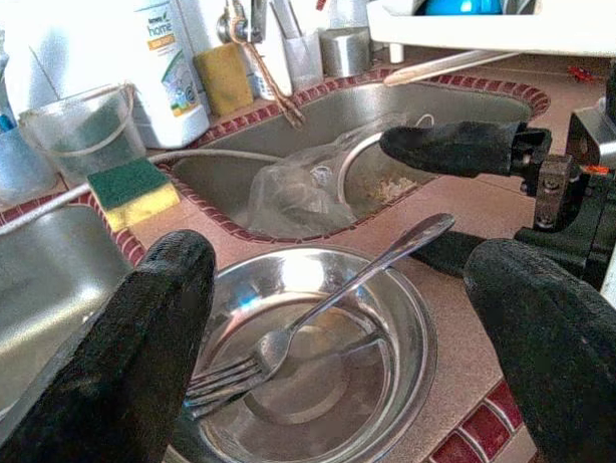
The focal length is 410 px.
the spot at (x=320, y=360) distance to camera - 22 cm
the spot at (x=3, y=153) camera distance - 44 cm
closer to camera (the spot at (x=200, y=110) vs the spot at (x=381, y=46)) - the spot at (x=200, y=110)
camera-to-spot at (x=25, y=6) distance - 45 cm
